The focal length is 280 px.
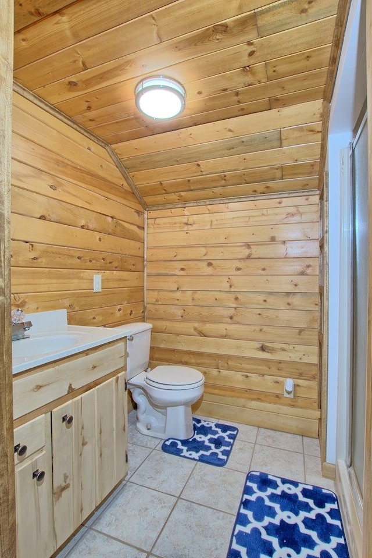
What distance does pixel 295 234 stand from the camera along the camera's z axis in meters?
2.24

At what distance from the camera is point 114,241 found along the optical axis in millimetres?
2275

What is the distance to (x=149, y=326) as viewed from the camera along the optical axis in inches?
93.0

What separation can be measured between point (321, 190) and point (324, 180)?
21 cm

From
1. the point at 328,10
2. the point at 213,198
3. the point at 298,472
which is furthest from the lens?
the point at 213,198

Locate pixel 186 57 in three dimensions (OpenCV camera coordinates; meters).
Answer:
(0.00, -1.07, 1.35)

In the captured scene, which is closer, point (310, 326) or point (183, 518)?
point (183, 518)

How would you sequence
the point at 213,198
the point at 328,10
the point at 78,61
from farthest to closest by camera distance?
the point at 213,198 → the point at 78,61 → the point at 328,10

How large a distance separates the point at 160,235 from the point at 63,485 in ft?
6.56

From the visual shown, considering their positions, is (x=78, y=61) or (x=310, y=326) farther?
(x=310, y=326)

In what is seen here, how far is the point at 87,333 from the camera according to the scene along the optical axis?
1557mm

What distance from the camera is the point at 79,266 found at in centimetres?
192

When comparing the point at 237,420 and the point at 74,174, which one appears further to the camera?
the point at 237,420

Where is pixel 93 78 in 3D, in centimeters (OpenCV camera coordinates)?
(-49, -106, 148)

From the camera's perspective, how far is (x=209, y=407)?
2.47 m

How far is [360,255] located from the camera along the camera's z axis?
4.66ft

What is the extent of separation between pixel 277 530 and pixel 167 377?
1.05m

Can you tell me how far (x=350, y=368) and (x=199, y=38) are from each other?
71.8 inches

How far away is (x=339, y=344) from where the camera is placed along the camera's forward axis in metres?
1.64

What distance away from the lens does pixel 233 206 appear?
2.43 meters

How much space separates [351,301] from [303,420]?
1.18 meters

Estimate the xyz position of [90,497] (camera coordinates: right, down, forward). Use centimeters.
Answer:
(-45, 102, 131)

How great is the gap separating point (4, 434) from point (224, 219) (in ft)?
7.29
